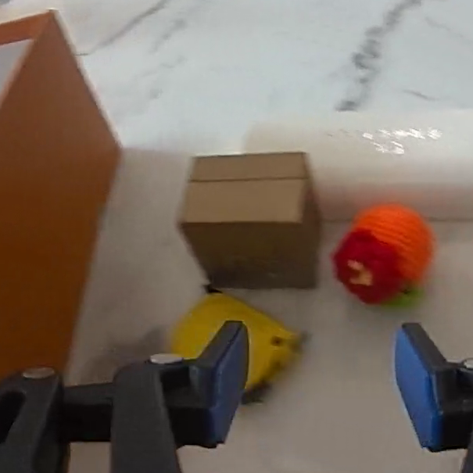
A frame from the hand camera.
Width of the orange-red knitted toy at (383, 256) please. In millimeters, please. Something like 41 millimeters.
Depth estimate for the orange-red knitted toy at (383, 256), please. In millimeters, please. It's about 260 millimeters away.
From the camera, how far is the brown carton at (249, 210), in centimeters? Depth: 26.7 centimeters.
